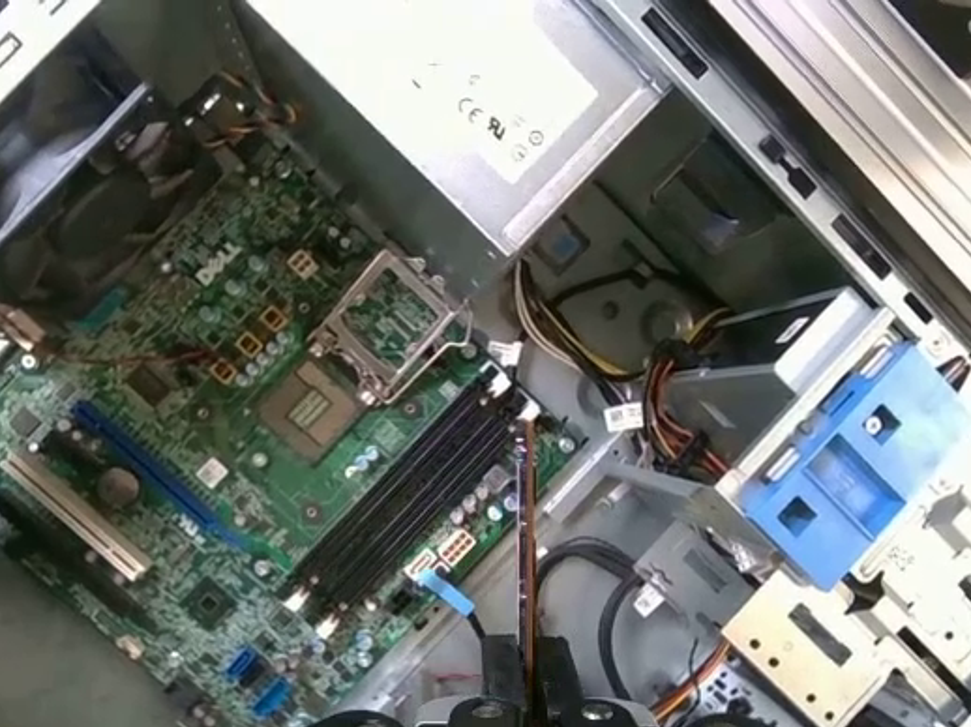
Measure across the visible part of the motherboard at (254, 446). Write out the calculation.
Physical size ≈ 24.4 cm
Endpoints: (93, 621), (419, 269)
Apparent size = √((419 - 93)² + (621 - 269)²) = 480 px
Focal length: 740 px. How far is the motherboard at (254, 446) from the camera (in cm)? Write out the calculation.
Depth = focal length · physical size / apparent size = 740 · 24.4 / 480 = 37.6 cm
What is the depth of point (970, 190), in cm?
41.5
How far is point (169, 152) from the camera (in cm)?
27.7
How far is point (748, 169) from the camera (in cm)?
24.9
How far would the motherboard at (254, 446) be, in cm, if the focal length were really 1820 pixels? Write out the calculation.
Depth = focal length · physical size / apparent size = 1820 · 24.4 / 480 = 92.5 cm
